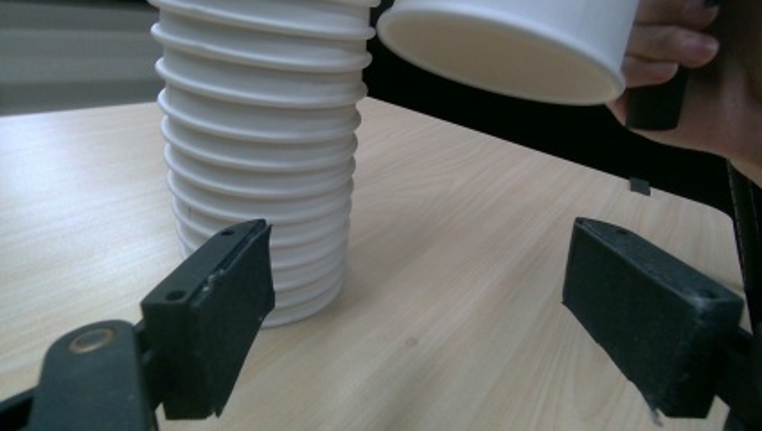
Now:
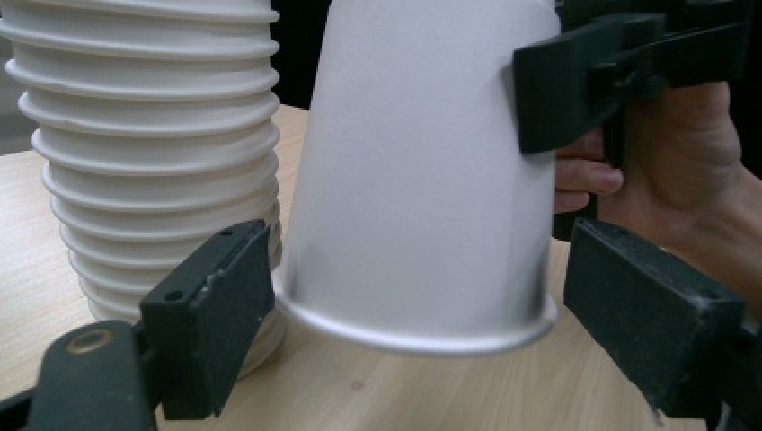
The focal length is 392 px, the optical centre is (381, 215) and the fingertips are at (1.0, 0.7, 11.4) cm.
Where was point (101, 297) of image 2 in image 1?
[190, 239]
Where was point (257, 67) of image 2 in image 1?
[354, 47]
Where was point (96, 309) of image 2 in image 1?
[184, 250]
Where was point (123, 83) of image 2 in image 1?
[246, 49]
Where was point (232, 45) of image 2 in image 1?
[336, 25]
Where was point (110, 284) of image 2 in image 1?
[197, 229]
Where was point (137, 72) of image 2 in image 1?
[258, 42]
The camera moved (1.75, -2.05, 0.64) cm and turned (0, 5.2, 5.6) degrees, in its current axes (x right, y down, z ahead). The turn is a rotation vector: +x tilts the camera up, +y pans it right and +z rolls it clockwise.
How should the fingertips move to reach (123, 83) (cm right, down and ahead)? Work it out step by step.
Same point in image 1: (246, 49)
Lens distortion: small
With the camera's turn undone = (246, 49) rotated by (0, -5.2, -5.6) degrees = (188, 59)
Parallax in x = 188 − 123 = 65 px
Pixels from centre = 188 − 381 = -193 px
Depth = (focal length × move right − pixels from centre × move ahead) / parallax = (392 × 1.75 − (-193) × 0.64) / 65 = (686 − (-123.52)) / 65 = 809.52 / 65 = 12.5 cm
Right of the camera = (x − centre x) × depth / focal length = (123 − 381) × 12.5 / 392 = -8.2 cm
Down from the camera = (y − centre y) × depth / focal length = (83 − 215) × 12.5 / 392 = -4.2 cm
From the fingertips = (right, down, depth) − fingertips = (-8.2, -4.2, 12.5) − (1.0, 0.7, 11.4) = (-9.2, -4.9, 1.1) cm
Would closing now pinch that exact spot? no
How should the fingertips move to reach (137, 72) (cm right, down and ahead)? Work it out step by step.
Same point in image 1: (258, 42)
Lens distortion: small
With the camera's turn undone = (258, 42) rotated by (0, -5.2, -5.6) degrees = (201, 51)
Parallax in x = 201 − 137 = 64 px
Pixels from centre = 201 − 381 = -180 px
Depth = (focal length × move right − pixels from centre × move ahead) / parallax = (392 × 1.75 − (-180) × 0.64) / 64 = (686 − (-115.2)) / 64 = 801.2 / 64 = 12.5 cm
Right of the camera = (x − centre x) × depth / focal length = (137 − 381) × 12.5 / 392 = -7.8 cm
Down from the camera = (y − centre y) × depth / focal length = (72 − 215) × 12.5 / 392 = -4.6 cm
From the fingertips = (right, down, depth) − fingertips = (-7.8, -4.6, 12.5) − (1.0, 0.7, 11.4) = (-8.8, -5.3, 1.1) cm
Would closing now pinch that exact spot? no
